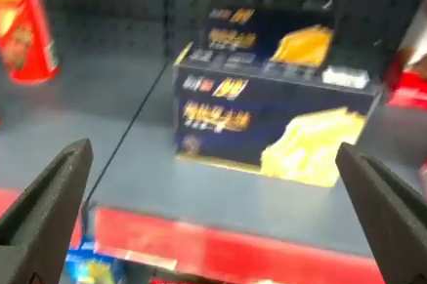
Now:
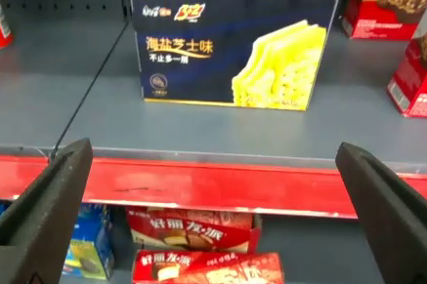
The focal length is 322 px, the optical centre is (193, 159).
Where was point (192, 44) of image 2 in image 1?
[228, 117]
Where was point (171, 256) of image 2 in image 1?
out of view
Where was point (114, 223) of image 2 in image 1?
hidden
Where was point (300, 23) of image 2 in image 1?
[339, 110]
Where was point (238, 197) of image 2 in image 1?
[254, 272]
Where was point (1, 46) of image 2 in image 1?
[48, 77]
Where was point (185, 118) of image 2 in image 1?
[212, 182]
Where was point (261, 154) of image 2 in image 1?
[282, 233]
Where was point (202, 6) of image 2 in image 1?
[241, 88]
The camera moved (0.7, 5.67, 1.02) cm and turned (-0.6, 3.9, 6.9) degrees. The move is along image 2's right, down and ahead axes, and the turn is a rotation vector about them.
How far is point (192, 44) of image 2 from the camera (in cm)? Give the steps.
In image 1: (228, 117)
Lens distortion: small
Corrected for the turn = (228, 117) rotated by (0.6, -3.9, -6.9) degrees = (201, 111)
Parallax in y = 111 − 44 = 67 px
Pixels from centre = 111 − 159 = -48 px
Depth = (focal length × move down − pixels from centre × move ahead) / parallax = (322 × 5.67 − (-48) × 1.02) / 67 = (1825.74 − (-48.96)) / 67 = 1874.7 / 67 = 28.0 cm
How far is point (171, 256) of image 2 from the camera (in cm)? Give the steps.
In image 1: out of view, so can't triangulate
Estimated depth ≈ 53.5 cm
